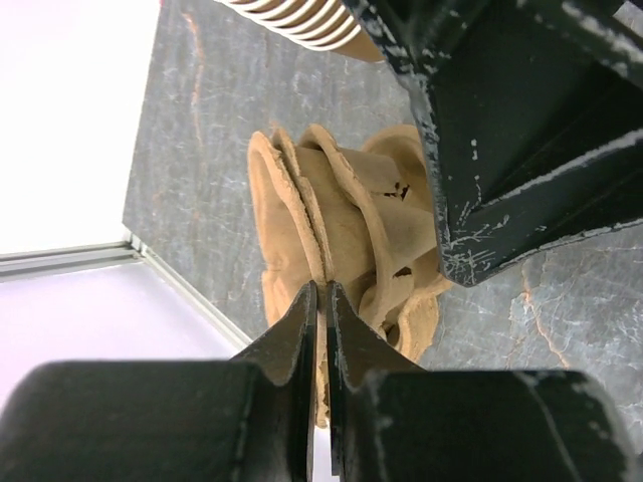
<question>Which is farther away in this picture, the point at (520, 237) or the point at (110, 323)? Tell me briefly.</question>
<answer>The point at (110, 323), by depth.</answer>
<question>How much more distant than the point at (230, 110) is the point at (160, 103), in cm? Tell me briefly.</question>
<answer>That's about 8.0 cm.</answer>
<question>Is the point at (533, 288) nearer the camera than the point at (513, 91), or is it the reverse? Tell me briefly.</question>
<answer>The closer one is the point at (513, 91).</answer>
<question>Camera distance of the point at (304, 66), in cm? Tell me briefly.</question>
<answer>About 42.0 cm.</answer>
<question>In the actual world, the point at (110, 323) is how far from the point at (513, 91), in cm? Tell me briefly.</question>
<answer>Straight line: 61.0 cm.</answer>
